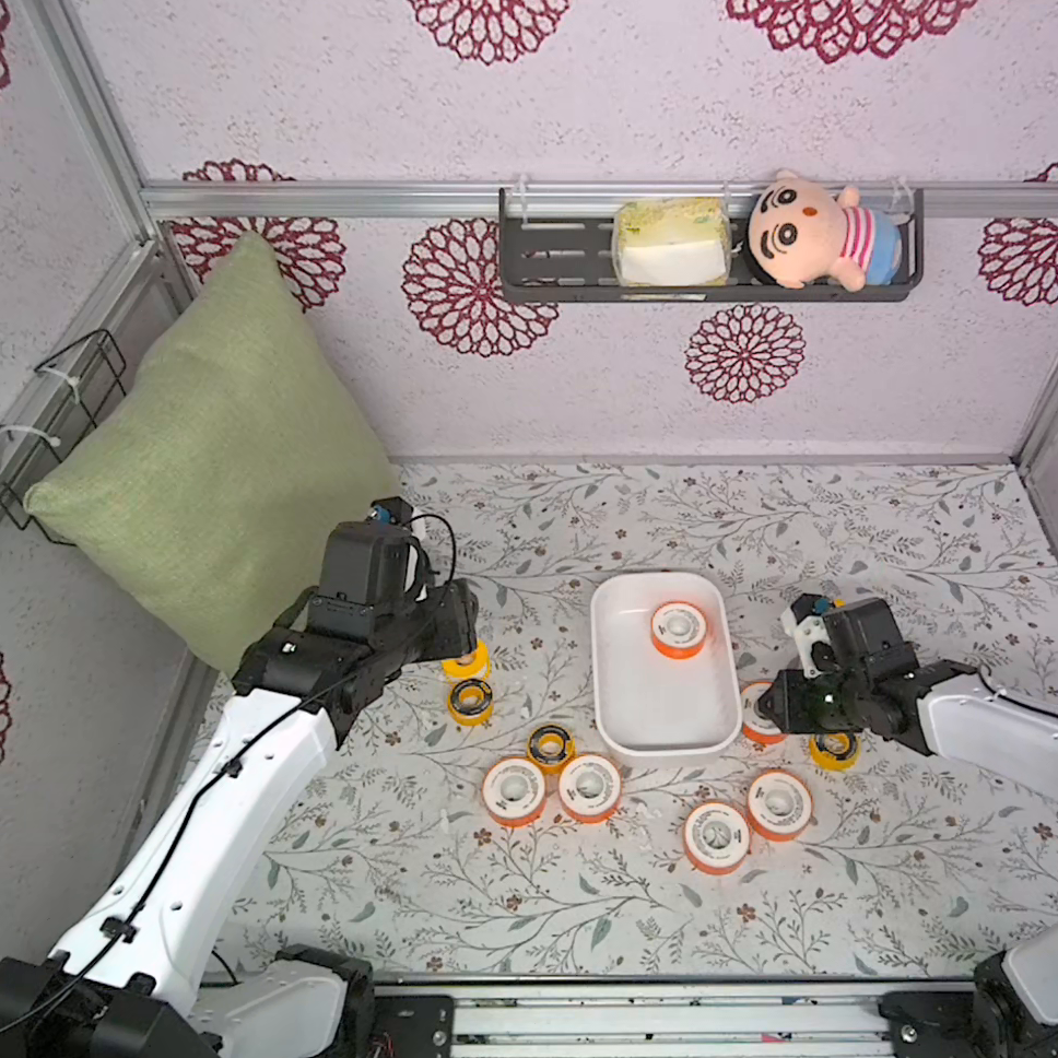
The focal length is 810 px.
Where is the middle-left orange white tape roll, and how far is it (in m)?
(512, 791), 0.904 m
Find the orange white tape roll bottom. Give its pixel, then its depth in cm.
(717, 835), 87.8 cm
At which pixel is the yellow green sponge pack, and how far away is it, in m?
(656, 243), 0.916 m
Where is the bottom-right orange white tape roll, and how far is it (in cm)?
(780, 803), 89.8 cm
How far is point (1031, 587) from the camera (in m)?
1.093
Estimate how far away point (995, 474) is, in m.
1.233
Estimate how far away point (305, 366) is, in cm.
93.1
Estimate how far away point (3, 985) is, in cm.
39.1
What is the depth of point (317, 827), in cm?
88.7
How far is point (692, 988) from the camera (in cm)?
78.6
